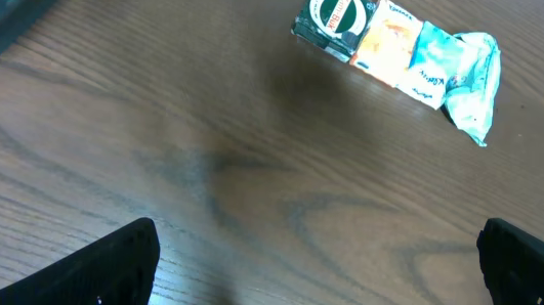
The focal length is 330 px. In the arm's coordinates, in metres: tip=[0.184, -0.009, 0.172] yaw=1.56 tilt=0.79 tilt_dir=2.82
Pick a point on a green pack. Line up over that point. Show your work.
Green pack: at (332, 19)
Where the gripper would land: (246, 225)
Gap right in the picture ≈ 0.062 m
Gap up in the picture ≈ 0.181 m
Picture right, in the arm's axes = (cos(yaw), sin(yaw)) = (cos(1.56), sin(1.56)) = (0.011, 1.000)
Picture up, in the arm's axes = (-sin(yaw), cos(yaw)) = (-1.000, 0.011)
Move = gap right * picture right + gap up * picture up = 0.062 * (0.011, 1.000) + 0.181 * (-1.000, 0.011) = (-0.180, 0.064) m
Goal = tip + move = (0.184, -0.009) + (-0.180, 0.064) = (0.004, 0.055) m
Length of the move = sqrt((-0.180)^2 + 0.064^2) = 0.191 m
Lined up already (within 0.02 m)? 0.191 >= 0.02, so no
